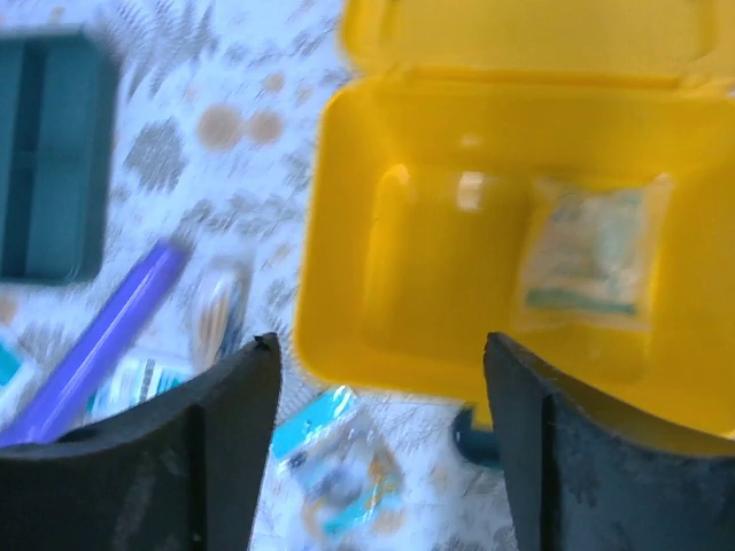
Q: left or right of the jaws: the purple plastic torch-shaped cylinder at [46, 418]
Tell me briefly.
A: For the purple plastic torch-shaped cylinder, it's left.
